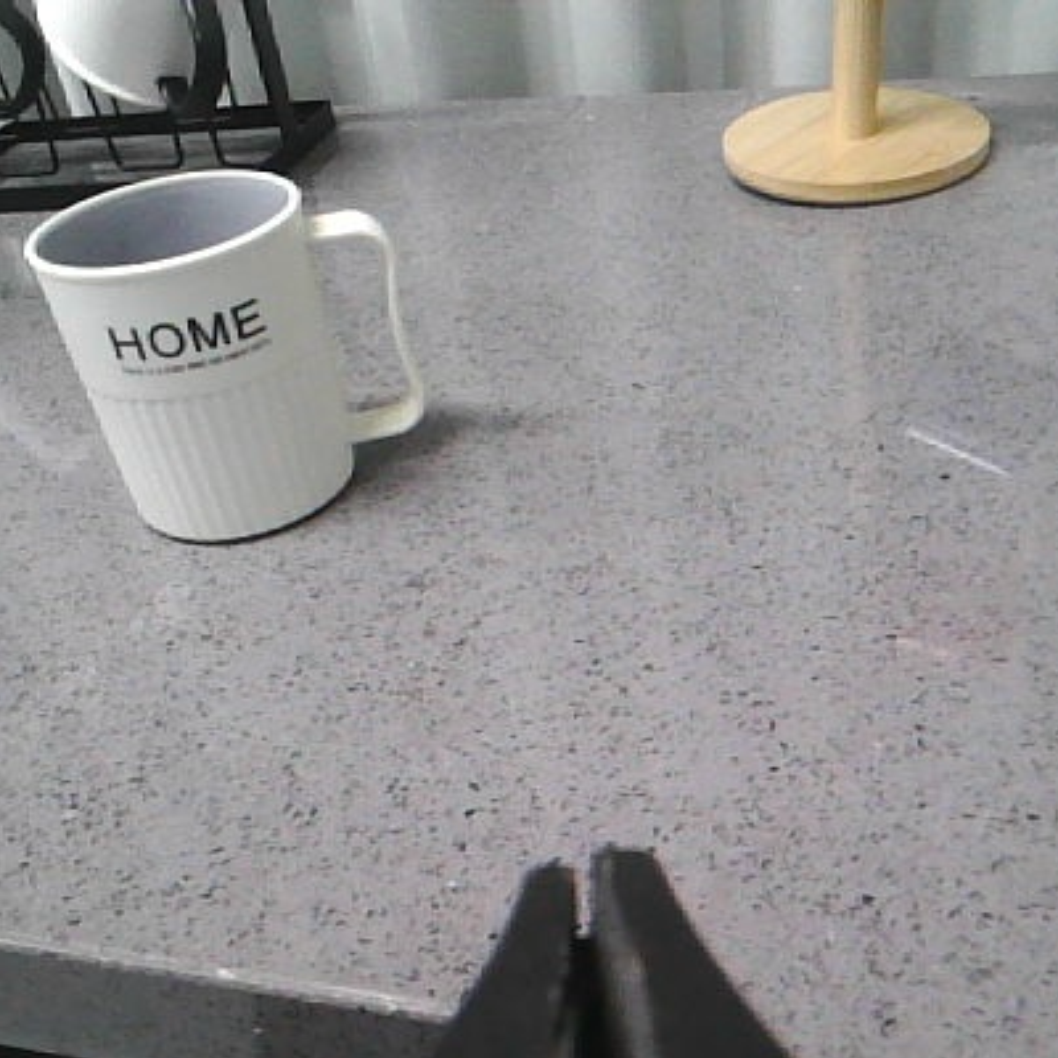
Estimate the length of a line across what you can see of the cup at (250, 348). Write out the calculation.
Real span ≈ 11.7 cm
Edge pixels: (175, 175), (320, 507)
Apparent span = √((320 - 175)² + (507 - 175)²) = 362 px
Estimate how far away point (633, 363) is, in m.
0.499
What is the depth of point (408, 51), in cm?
81.0
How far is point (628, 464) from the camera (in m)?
0.439
